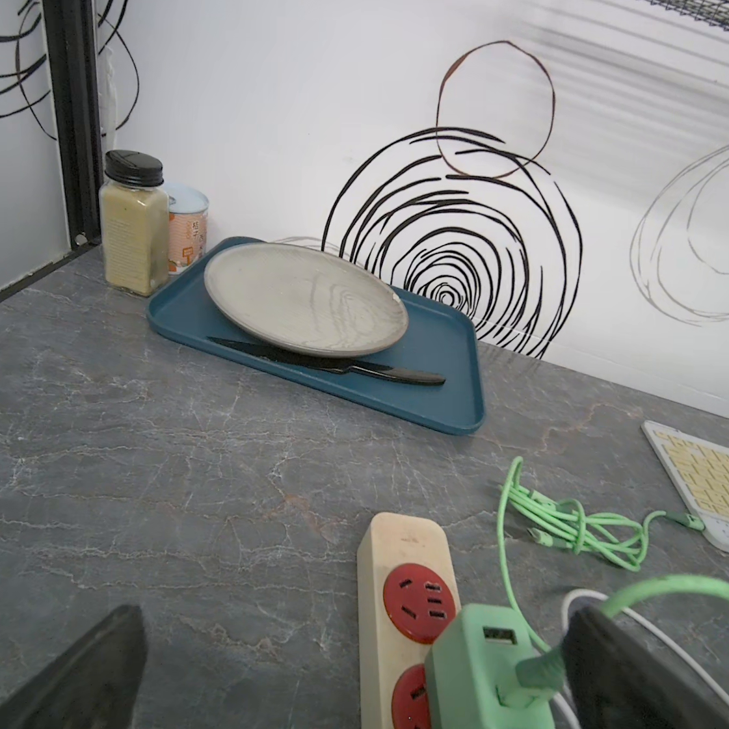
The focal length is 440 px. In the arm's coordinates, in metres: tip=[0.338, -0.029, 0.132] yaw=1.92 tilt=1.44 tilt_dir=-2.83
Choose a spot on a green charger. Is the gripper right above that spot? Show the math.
Green charger: pixel (479, 674)
Spot straight below the gripper: below the image
Error right in the image ≈ 0.057 m
Error up in the image ≈ 0.016 m
Image right, in the arm's axes = (cos(yaw), sin(yaw)) = (cos(1.92), sin(1.92)) = (-0.342, 0.940)
Image up, in the arm's axes = (-sin(yaw), cos(yaw)) = (-0.940, -0.342)
Move = error right × image right + error up × image up = 0.057 × (-0.342, 0.940) + 0.016 × (-0.940, -0.342) = (-0.035, 0.048) m
Goal = tip + move = (0.338, -0.029) + (-0.035, 0.048) = (0.303, 0.019) m
Distance to move = √((-0.035)² + 0.048²) = 0.059 m
Lined up (within 0.02 m)? 0.059 ≥ 0.02, so no
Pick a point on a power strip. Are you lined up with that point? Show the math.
Power strip: pixel (402, 539)
Spot straight below the gripper: below the image
Error right in the image ≈ 0.054 m
Error up in the image ≈ 0.099 m
Image right, in the arm's axes = (cos(yaw), sin(yaw)) = (cos(1.92), sin(1.92)) = (-0.342, 0.940)
Image up, in the arm's axes = (-sin(yaw), cos(yaw)) = (-0.940, -0.342)
Move = error right × image right + error up × image up = 0.054 × (-0.342, 0.940) + 0.099 × (-0.940, -0.342) = (-0.112, 0.017) m
Goal = tip + move = (0.338, -0.029) + (-0.112, 0.017) = (0.226, -0.012) m
Distance to move = √((-0.112)² + 0.017²) = 0.113 m
Lined up (within 0.02 m)? 0.113 ≥ 0.02, so no
